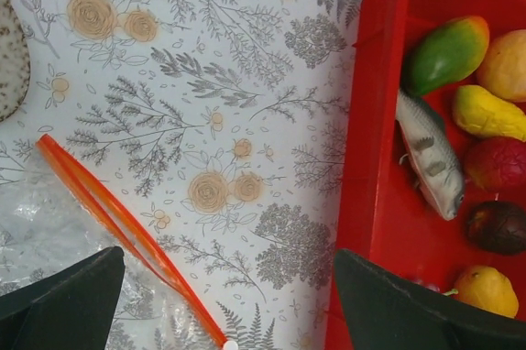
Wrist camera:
Prompt: Were the photo reflected across its vertical midline, where would the silver fish end up, left or right?
Response: Left.

Prompt: To line up the gripper with the silver fish, which way, right or left, should the gripper be moved in the camera's view?
Response: Right.

